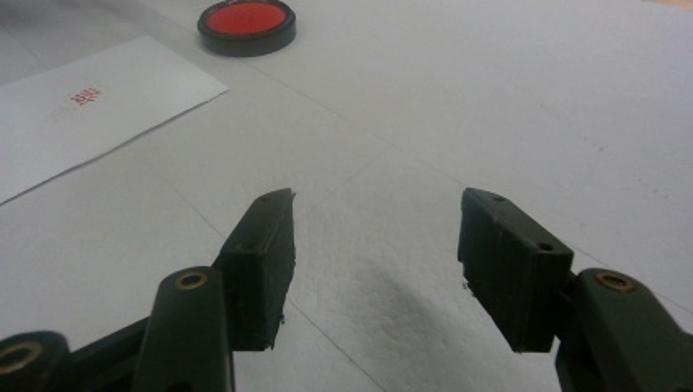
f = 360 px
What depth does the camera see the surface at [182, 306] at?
Roughly 5.9 centimeters.
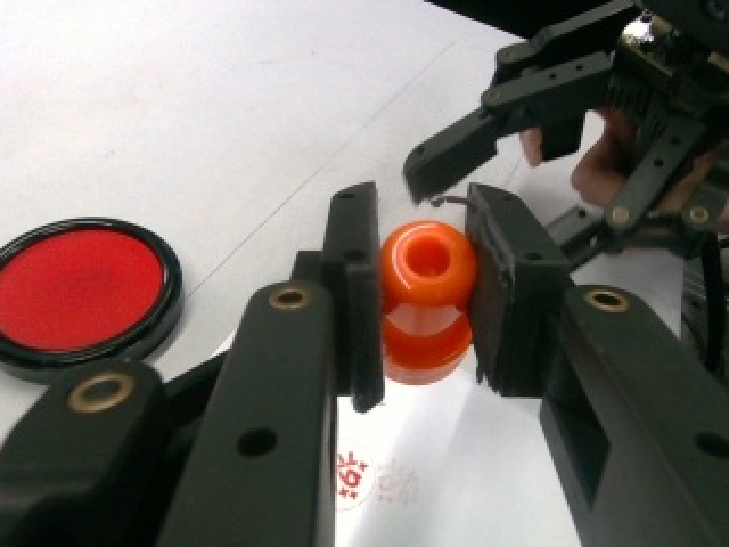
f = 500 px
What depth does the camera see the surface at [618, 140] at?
Roughly 21.2 centimeters.
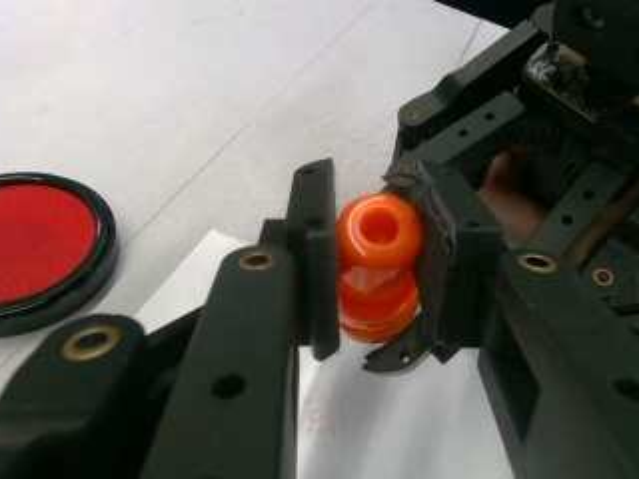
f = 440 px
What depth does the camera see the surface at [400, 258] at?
Roughly 9.6 centimeters.
